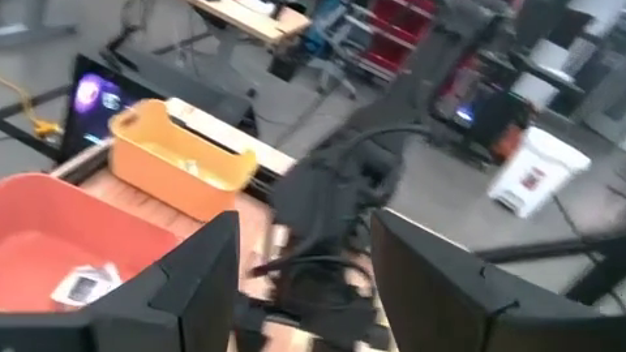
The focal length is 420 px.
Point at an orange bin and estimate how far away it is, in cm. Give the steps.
Pixel: (166, 161)
Edges: (109, 122), (237, 193)
Apparent span = √((237 - 109)² + (193 - 122)²) = 146 px
Real span ≈ 20.3 cm
Depth = focal length × real span / apparent span = 420 × 20.3 / 146 = 58.4 cm
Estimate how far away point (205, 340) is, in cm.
7.1
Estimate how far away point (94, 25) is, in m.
2.973
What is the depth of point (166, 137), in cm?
70.0
